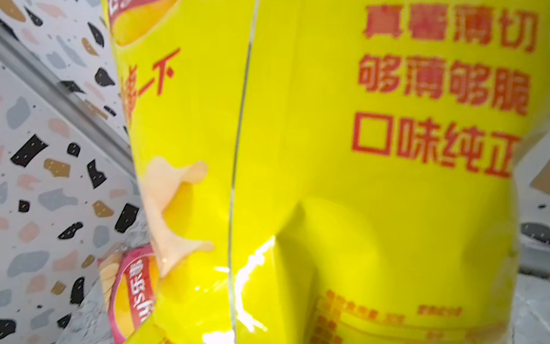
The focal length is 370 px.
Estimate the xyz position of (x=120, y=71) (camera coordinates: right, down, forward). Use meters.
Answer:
(-0.043, -0.025, 0.107)

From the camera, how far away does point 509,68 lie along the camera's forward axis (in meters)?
0.064

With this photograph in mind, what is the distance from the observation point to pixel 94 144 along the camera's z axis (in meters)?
0.654

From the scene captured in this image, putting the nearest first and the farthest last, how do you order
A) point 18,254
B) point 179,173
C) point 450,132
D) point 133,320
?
1. point 450,132
2. point 179,173
3. point 133,320
4. point 18,254

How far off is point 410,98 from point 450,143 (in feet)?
0.033

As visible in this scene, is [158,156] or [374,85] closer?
[374,85]

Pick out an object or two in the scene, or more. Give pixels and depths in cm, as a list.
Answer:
- yellow bag (360, 185): 6.8 cm

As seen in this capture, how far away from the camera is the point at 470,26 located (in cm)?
6.5

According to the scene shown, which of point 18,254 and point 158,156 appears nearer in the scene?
point 158,156

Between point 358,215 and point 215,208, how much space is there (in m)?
0.032

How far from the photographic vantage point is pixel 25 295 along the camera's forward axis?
589mm

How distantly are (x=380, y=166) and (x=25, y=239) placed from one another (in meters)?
0.676

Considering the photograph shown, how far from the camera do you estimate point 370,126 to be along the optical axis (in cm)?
6.8

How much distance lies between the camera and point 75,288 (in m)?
0.646

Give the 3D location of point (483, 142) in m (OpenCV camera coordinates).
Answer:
(0.036, -0.004, 0.065)

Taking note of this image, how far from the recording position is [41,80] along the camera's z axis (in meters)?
0.576

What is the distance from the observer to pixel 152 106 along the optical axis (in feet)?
0.307

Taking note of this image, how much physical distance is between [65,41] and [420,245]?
0.533 m
